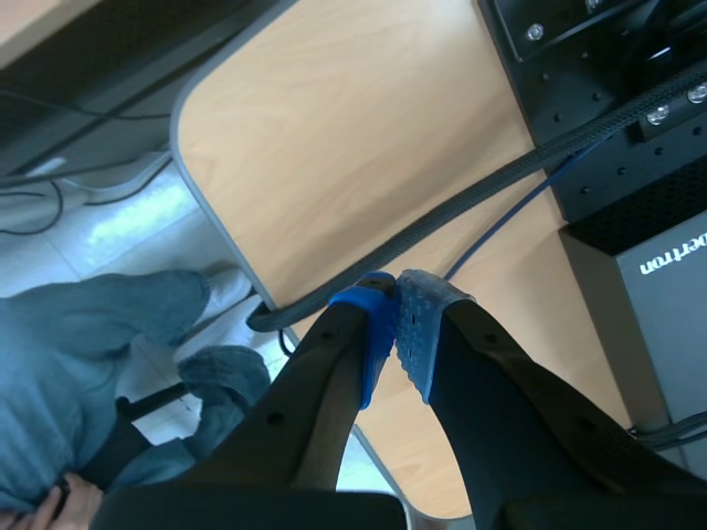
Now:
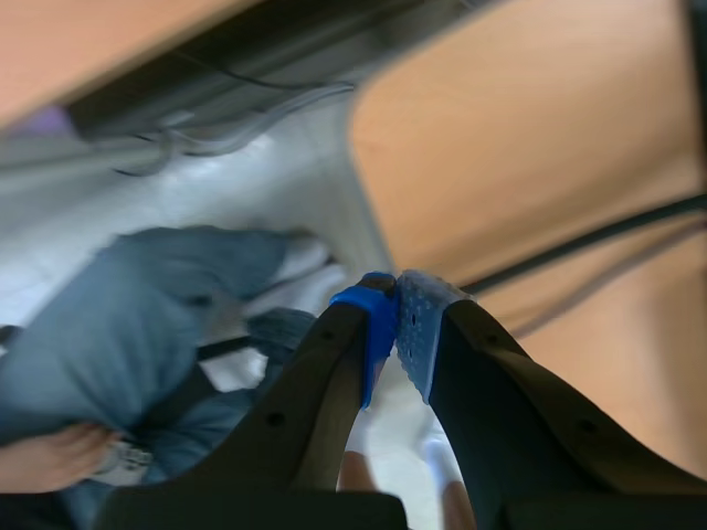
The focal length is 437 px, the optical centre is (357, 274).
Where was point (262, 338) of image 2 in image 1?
[196, 381]
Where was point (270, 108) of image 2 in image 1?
[167, 145]
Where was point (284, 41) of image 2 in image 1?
[132, 71]
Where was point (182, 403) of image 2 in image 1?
[108, 467]
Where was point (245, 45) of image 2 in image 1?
[90, 80]
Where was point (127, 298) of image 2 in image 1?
[17, 365]
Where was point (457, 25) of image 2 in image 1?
[263, 27]
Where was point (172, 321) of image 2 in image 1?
[78, 381]
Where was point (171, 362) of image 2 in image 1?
[87, 425]
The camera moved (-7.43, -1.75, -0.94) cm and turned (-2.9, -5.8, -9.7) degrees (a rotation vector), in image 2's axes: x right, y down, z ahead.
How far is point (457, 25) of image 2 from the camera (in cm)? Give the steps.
Same point in image 1: (263, 27)
Lens distortion: small
With the camera's turn undone = (263, 27) rotated by (2.9, 5.8, 9.7) degrees = (351, -9)
Shift in x = 351 - 457 = -106 px
Pixels from centre = 351 - 357 = -6 px
Depth = (focal length * move right - pixels from centre * move ahead) / shift = (437 * (-7.43) - (-6) * (-0.94)) / (-106) = (-3246.91 - 5.64) / (-106) = -3252.55 / (-106) = 30.7 cm
